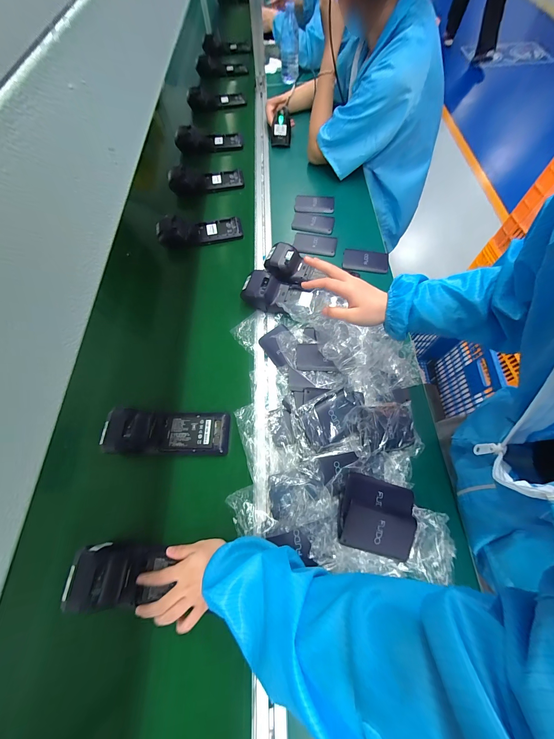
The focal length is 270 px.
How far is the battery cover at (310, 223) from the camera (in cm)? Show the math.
Edges: (292, 220), (333, 226)
True span ≈ 11.8 cm
Span in pixels = √((333 - 292)² + (226 - 220)²) = 41 px
Depth = focal length × true span / span in pixels = 270 × 11.8 / 41 = 77.7 cm
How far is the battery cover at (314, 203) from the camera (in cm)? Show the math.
Edges: (294, 203), (334, 205)
True span ≈ 11.7 cm
Span in pixels = √((334 - 294)² + (205 - 203)²) = 40 px
Depth = focal length × true span / span in pixels = 270 × 11.7 / 40 = 79.0 cm
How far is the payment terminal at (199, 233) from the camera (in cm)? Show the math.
Edges: (156, 232), (243, 233)
True span ≈ 24.1 cm
Span in pixels = √((243 - 156)² + (233 - 232)²) = 87 px
Depth = focal length × true span / span in pixels = 270 × 24.1 / 87 = 74.8 cm
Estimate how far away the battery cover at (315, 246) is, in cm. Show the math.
Edges: (293, 242), (336, 248)
True span ≈ 11.6 cm
Span in pixels = √((336 - 293)² + (248 - 242)²) = 43 px
Depth = focal length × true span / span in pixels = 270 × 11.6 / 43 = 72.8 cm
